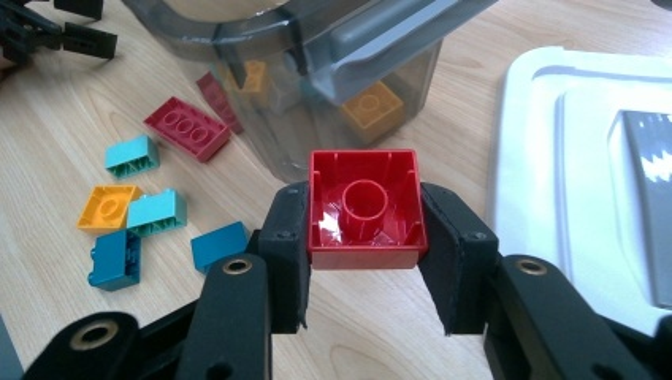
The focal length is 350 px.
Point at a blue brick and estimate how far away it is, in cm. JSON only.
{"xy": [222, 243], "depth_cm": 19.8}
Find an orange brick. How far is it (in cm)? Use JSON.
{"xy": [105, 209], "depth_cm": 22.8}
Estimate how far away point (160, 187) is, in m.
0.242
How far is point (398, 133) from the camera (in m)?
0.241
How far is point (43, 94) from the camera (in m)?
0.312
